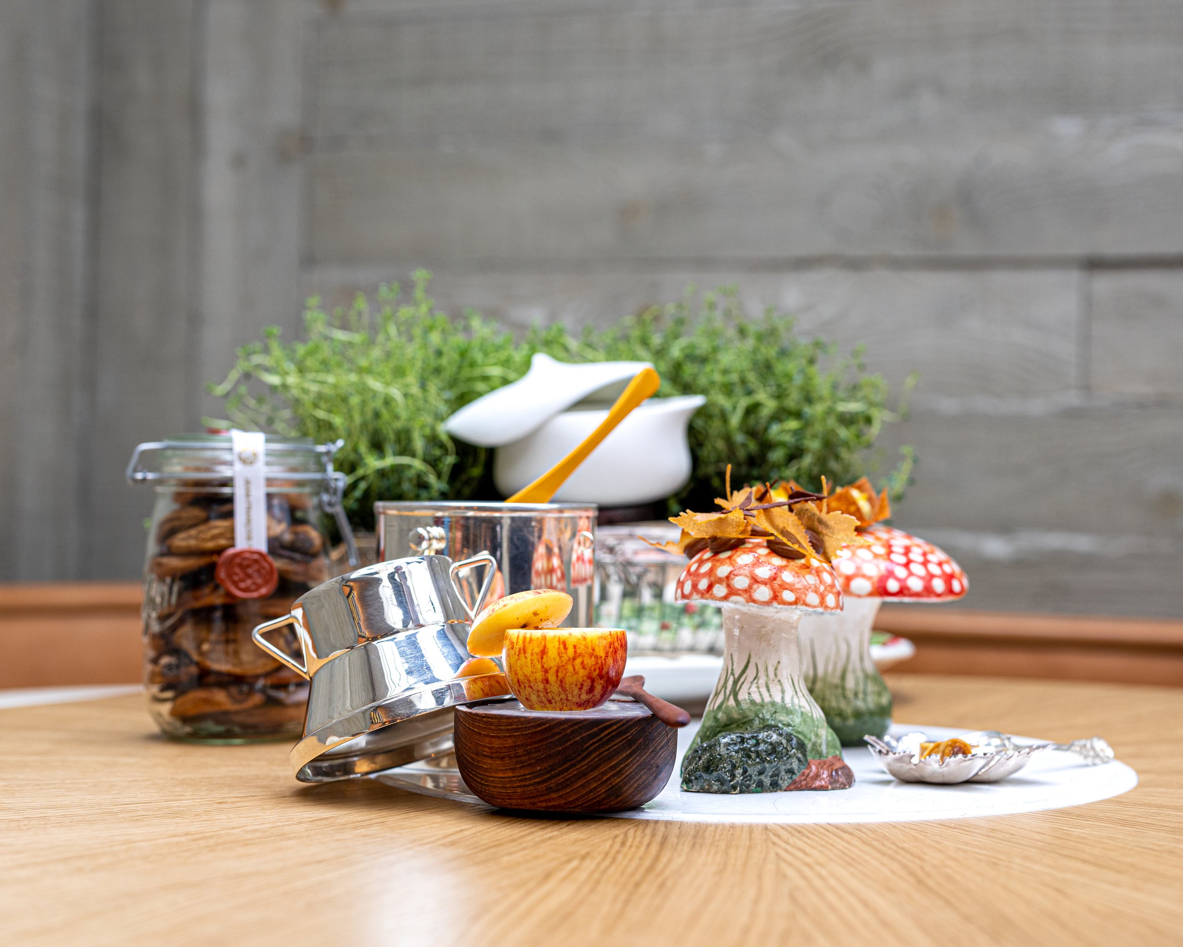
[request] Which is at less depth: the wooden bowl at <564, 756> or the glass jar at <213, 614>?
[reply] wooden bowl
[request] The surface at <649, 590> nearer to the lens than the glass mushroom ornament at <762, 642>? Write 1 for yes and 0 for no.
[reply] 0
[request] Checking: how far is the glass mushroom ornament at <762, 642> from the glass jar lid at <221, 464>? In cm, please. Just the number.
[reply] 34.7
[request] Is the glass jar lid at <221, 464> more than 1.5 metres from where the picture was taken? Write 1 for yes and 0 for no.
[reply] 0
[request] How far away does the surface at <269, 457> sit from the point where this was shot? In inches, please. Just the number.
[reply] 42.8
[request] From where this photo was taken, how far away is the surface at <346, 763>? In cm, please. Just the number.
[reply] 94.4
